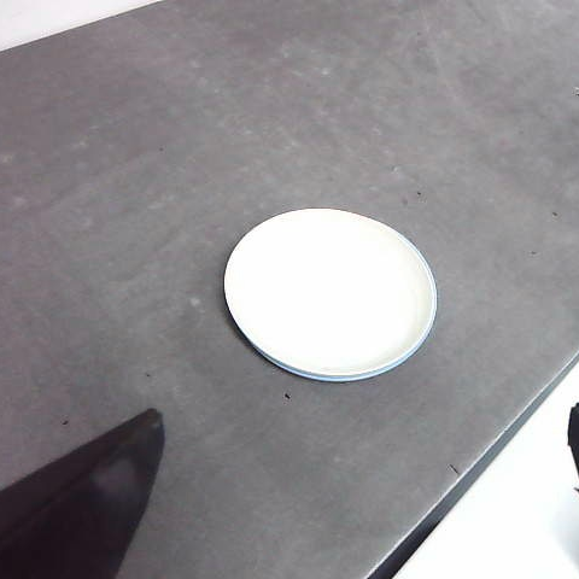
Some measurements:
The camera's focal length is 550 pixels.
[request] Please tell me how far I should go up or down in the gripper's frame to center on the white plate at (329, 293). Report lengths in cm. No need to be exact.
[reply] Down by 13 cm.
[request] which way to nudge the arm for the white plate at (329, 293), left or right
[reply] Left.
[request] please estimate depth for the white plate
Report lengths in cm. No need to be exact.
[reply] 56 cm.
